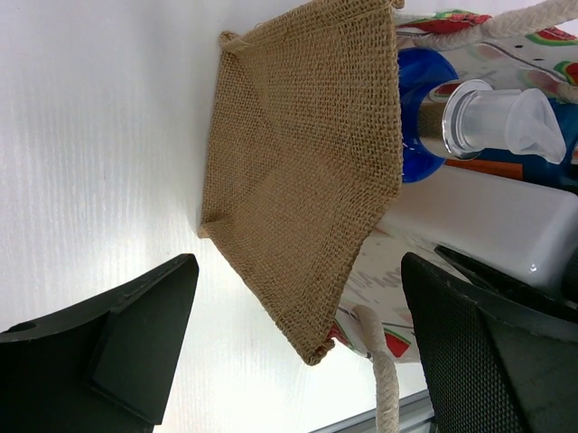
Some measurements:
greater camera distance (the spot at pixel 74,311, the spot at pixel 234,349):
the spot at pixel 234,349
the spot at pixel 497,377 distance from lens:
7.7 cm
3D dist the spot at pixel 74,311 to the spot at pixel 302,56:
12.7 cm
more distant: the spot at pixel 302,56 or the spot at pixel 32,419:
the spot at pixel 302,56
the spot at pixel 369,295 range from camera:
20.0 cm
